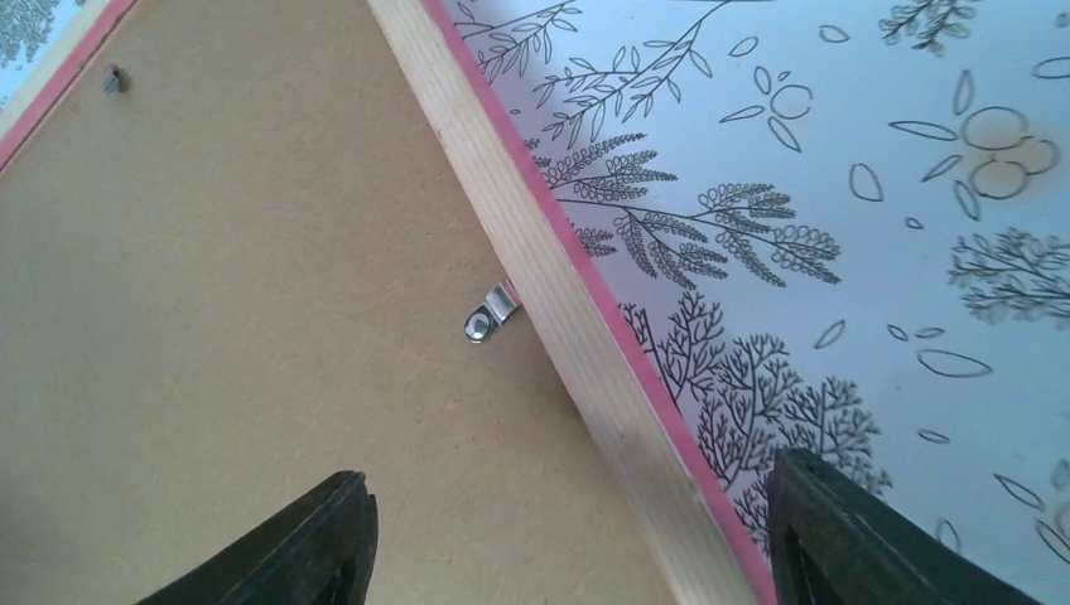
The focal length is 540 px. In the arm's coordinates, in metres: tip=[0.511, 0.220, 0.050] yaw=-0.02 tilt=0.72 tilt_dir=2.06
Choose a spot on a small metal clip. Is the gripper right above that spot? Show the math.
Small metal clip: pixel (500, 305)
Going straight down, the gripper lands at: (600, 478)
Error right in the picture ≈ -0.026 m
Error up in the picture ≈ 0.040 m
Picture right, in the arm's axes = (cos(yaw), sin(yaw)) = (cos(-0.02), sin(-0.02)) = (1.000, -0.020)
Picture up, in the arm's axes = (-sin(yaw), cos(yaw)) = (0.020, 1.000)
Move = error right × picture right + error up × picture up = -0.026 × (1.000, -0.020) + 0.040 × (0.020, 1.000) = (-0.025, 0.041) m
Goal = tip + move = (0.511, 0.220) + (-0.025, 0.041) = (0.486, 0.261) m
Distance to move = √((-0.025)² + 0.041²) = 0.048 m
Lined up (within 0.02 m)? 0.048 ≥ 0.02, so no
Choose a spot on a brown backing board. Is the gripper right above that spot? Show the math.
Brown backing board: pixel (250, 267)
Going straight down, the gripper lands at: (600, 478)
Error right in the picture ≈ -0.125 m
Error up in the picture ≈ 0.063 m
Picture right, in the arm's axes = (cos(yaw), sin(yaw)) = (cos(-0.02), sin(-0.02)) = (1.000, -0.020)
Picture up, in the arm's axes = (-sin(yaw), cos(yaw)) = (0.020, 1.000)
Move = error right × picture right + error up × picture up = -0.125 × (1.000, -0.020) + 0.063 × (0.020, 1.000) = (-0.124, 0.066) m
Goal = tip + move = (0.511, 0.220) + (-0.124, 0.066) = (0.387, 0.286) m
Distance to move = √((-0.124)² + 0.066²) = 0.140 m
Lined up (within 0.02 m)? 0.140 ≥ 0.02, so no
